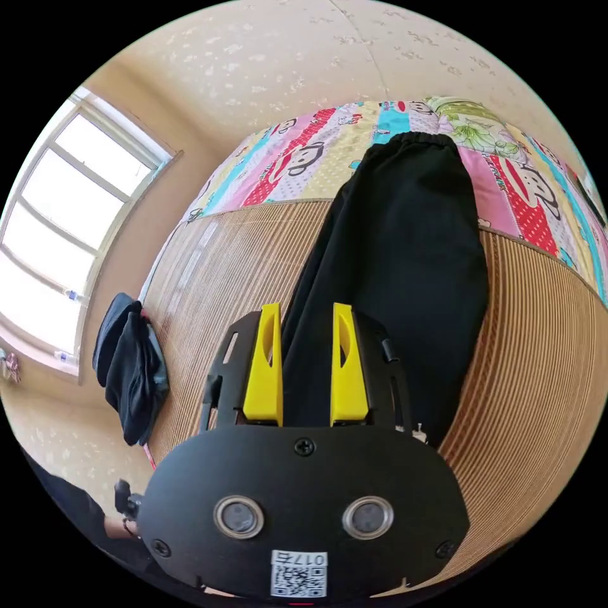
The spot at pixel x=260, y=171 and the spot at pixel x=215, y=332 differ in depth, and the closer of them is the spot at pixel x=215, y=332.
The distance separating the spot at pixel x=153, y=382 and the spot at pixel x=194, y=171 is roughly 148.2 centimetres.
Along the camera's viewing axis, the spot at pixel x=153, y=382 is 35.4 centimetres out.
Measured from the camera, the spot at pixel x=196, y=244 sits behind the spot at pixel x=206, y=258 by 7.2 centimetres.
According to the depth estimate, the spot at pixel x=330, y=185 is 33.0 centimetres from the camera.
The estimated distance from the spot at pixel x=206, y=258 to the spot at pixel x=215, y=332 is 24.3 centimetres.
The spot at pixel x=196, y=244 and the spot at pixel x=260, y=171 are 34.7 centimetres apart.
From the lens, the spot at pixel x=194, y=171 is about 96.5 centimetres away.
